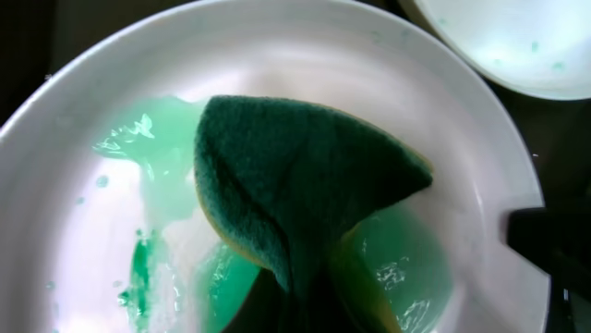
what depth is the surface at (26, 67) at 8.9 centimetres
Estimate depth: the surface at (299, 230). 9.2 centimetres
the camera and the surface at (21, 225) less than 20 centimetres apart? Yes
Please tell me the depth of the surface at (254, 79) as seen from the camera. 10.3 centimetres
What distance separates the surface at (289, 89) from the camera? 10.6 centimetres
